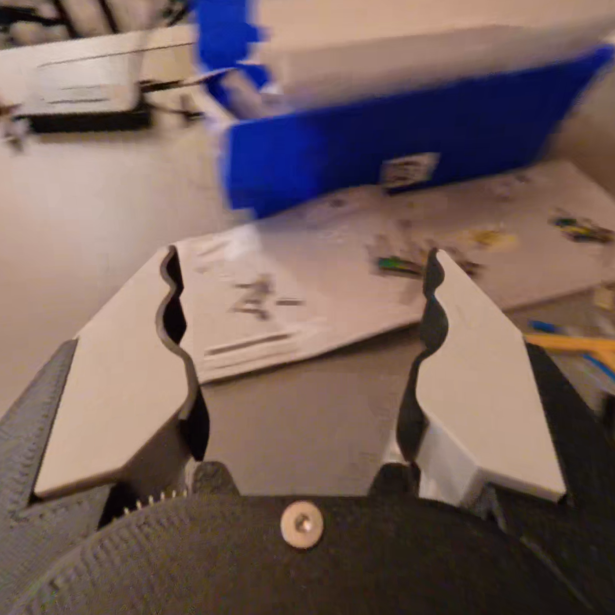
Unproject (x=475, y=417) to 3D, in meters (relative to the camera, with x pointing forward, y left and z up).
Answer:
(0.071, -0.033, -0.021)

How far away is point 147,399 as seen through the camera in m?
0.074

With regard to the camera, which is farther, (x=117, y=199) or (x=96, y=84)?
(x=96, y=84)

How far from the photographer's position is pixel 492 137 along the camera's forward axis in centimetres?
27.5

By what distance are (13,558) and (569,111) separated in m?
0.382

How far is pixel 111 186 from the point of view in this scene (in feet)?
1.088

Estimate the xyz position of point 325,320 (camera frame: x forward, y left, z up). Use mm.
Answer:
(241, -12, -7)

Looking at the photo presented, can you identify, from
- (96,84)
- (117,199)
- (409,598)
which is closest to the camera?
(409,598)

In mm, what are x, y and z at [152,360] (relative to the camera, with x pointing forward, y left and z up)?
(83, 36, -12)

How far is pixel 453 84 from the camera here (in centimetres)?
22.0

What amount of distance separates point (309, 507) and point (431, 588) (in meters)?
0.018

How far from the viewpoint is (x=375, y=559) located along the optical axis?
0.049 meters

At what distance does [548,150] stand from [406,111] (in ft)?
0.661

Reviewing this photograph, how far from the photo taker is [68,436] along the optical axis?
6.7cm

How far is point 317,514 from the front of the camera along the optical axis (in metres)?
0.054

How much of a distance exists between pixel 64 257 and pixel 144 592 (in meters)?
0.314

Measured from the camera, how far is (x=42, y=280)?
0.916ft

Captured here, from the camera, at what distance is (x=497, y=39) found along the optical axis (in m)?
0.194

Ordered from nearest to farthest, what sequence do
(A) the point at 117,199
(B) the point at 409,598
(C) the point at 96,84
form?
(B) the point at 409,598 < (A) the point at 117,199 < (C) the point at 96,84

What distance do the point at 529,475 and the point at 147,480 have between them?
0.216 ft

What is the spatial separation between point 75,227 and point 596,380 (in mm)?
411

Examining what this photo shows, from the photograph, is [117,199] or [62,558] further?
[117,199]
